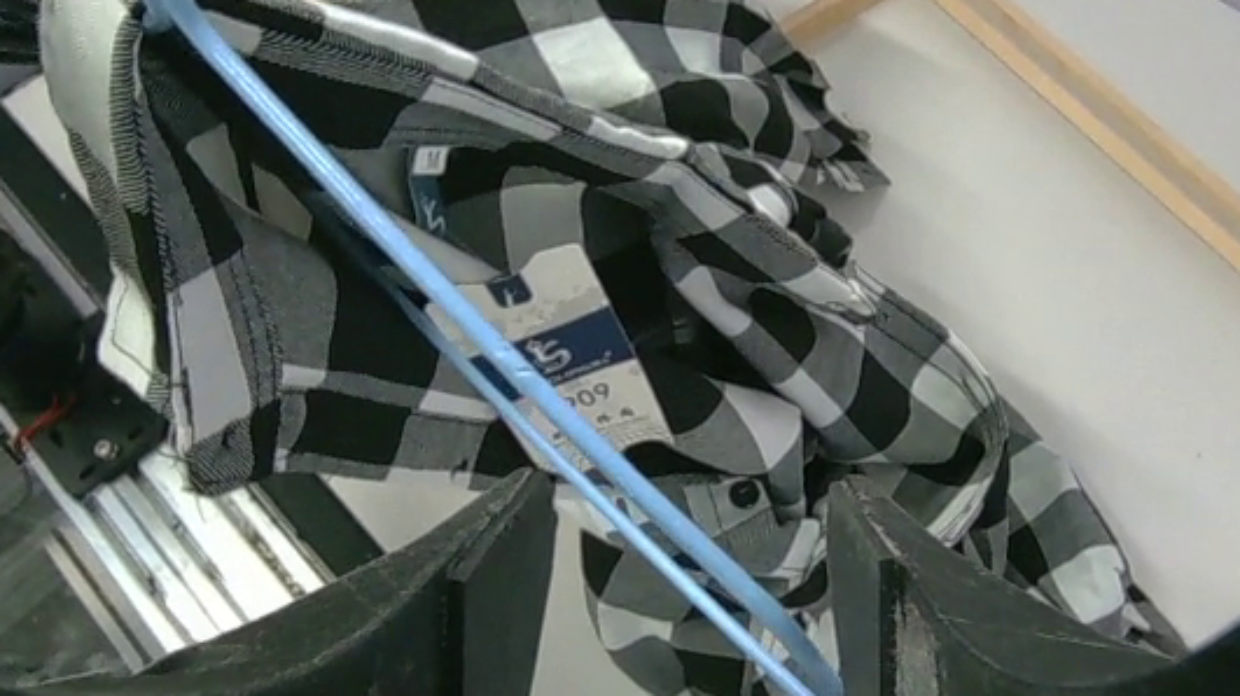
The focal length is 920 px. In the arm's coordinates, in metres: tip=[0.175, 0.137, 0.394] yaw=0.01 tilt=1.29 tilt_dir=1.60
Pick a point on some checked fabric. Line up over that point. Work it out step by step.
Checked fabric: pixel (227, 337)
Where the gripper would land: (758, 671)
Error right in the picture ≈ -0.110 m
Error up in the picture ≈ 0.042 m
Picture right, in the arm's axes = (cos(yaw), sin(yaw)) = (cos(0.01), sin(0.01)) = (1.000, 0.010)
Picture up, in the arm's axes = (-sin(yaw), cos(yaw)) = (-0.010, 1.000)
Move = error right * picture right + error up * picture up = -0.110 * (1.000, 0.010) + 0.042 * (-0.010, 1.000) = (-0.110, 0.041) m
New position = tip + move = (0.175, 0.137) + (-0.110, 0.041) = (0.065, 0.178) m
Length of the move = sqrt((-0.110)^2 + 0.041^2) = 0.117 m
Already lined up (within 0.02 m)? 0.117 >= 0.02, so no
